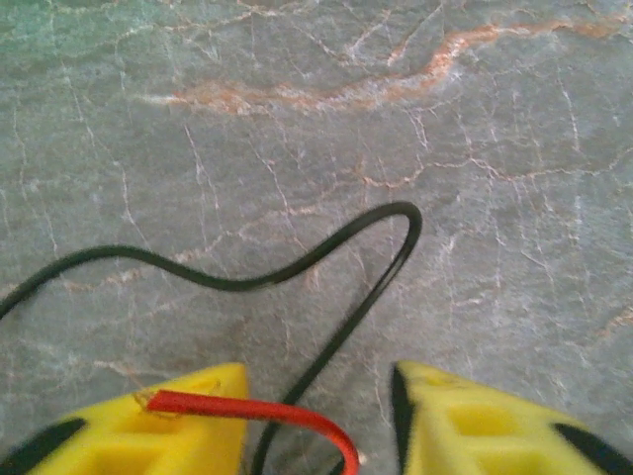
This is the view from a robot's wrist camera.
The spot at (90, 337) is 0 cm above the work surface.
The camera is 12 cm above the work surface.
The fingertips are 2 cm off the work surface.
